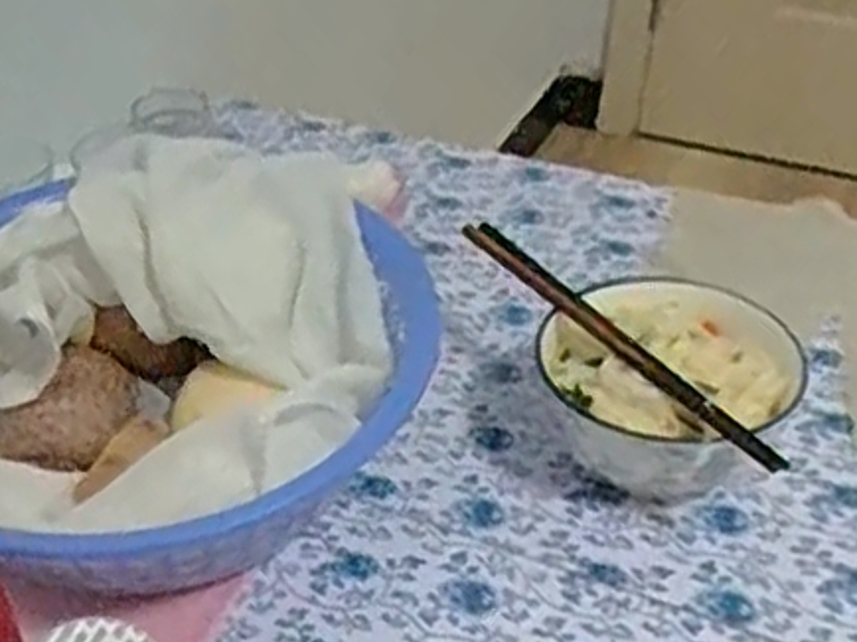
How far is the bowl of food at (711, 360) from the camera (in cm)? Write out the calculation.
Endpoints: (535, 372), (809, 372)
True size ≈ 15.2 cm
Size in the image = 809 - 535 = 274 px
Focal length ≈ 1110 px
Depth = focal length · true size / size in the image = 1110 · 15.2 / 274 = 61.6 cm
